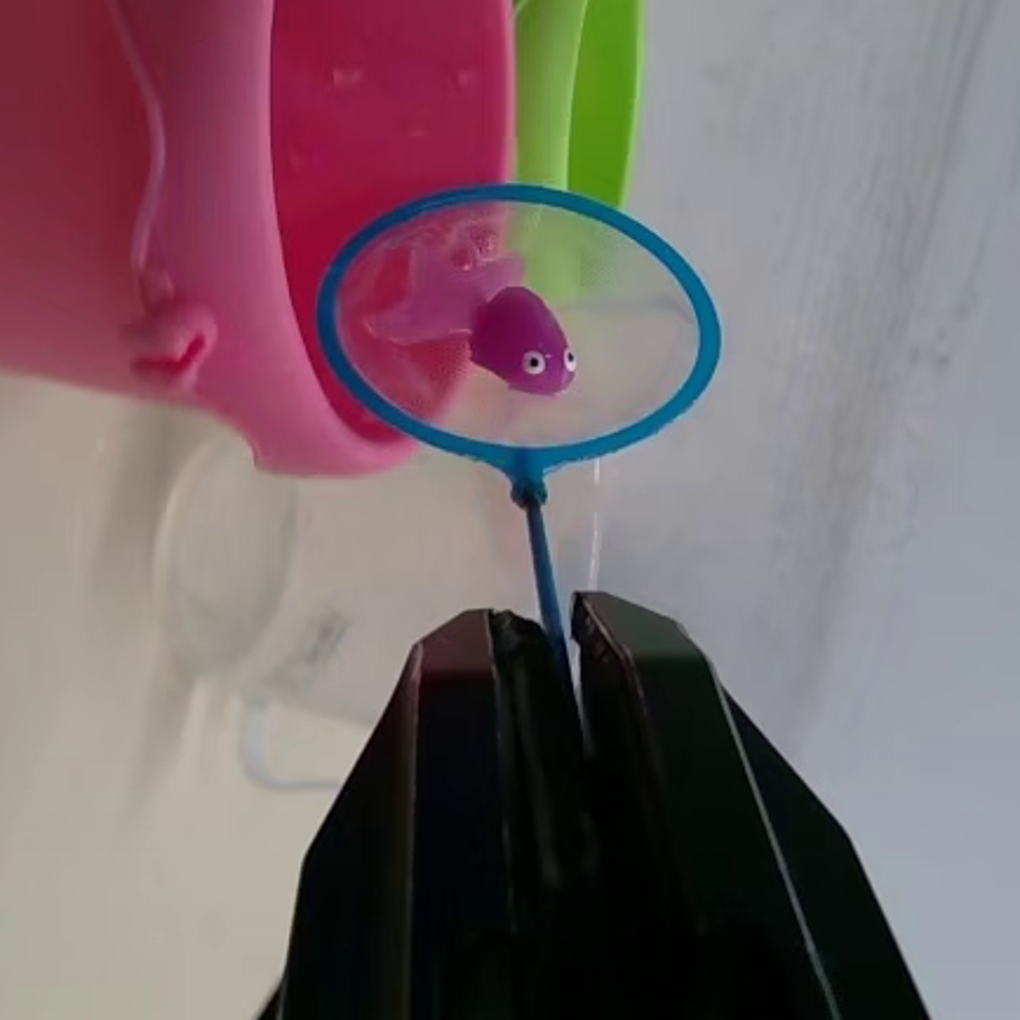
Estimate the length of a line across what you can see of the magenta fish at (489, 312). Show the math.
Physical size ≈ 2.9 cm
Endpoints: (412, 282), (568, 343)
Size in pixels = sqrt((568 - 412)^2 + (343 - 282)^2) = 168 px
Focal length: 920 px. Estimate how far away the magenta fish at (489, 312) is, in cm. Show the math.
Distance = focal length * physical size / size in pixels = 920 * 2.9 / 168 = 15.9 cm
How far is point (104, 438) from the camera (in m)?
0.211
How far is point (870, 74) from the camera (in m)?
0.642
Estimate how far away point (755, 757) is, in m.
0.067
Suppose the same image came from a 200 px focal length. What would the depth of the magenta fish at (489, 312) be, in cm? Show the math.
Distance = focal length * physical size / size in pixels = 200 * 2.9 / 168 = 3.5 cm
